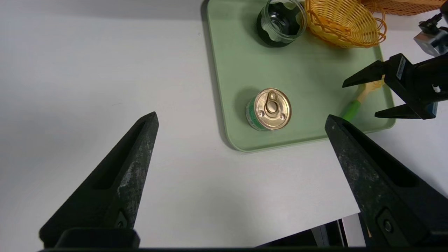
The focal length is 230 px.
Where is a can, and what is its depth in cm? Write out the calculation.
Pixel: (268, 109)
Opposite edges: (246, 112), (290, 106)
Size in the image = √((290 - 246)² + (112 - 106)²) = 44 px
True size ≈ 7.0 cm
Distance = focal length × true size / size in the image = 230 × 7.0 / 44 = 36.6 cm
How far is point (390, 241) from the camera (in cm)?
7.5
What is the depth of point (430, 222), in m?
0.06
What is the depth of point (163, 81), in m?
0.33
